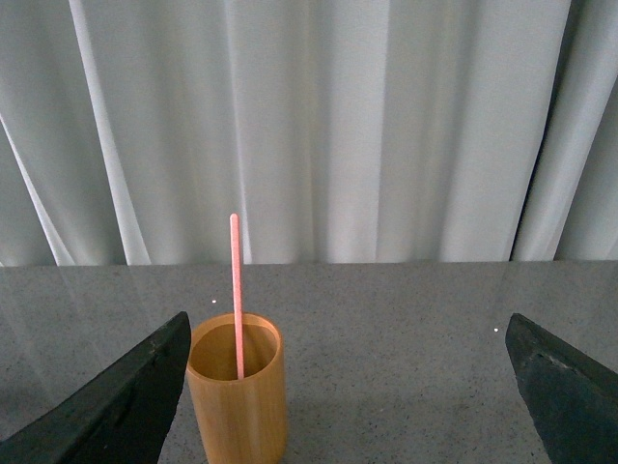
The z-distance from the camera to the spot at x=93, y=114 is 55.5 centimetres.
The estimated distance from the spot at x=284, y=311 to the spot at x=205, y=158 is 26.1 centimetres.
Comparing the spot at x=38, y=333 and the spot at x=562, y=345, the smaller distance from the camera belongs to the spot at x=562, y=345.
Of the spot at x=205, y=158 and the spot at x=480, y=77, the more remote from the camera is the spot at x=205, y=158.
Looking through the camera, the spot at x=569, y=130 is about 52.8 centimetres away.
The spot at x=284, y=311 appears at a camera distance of 53.8 centimetres.
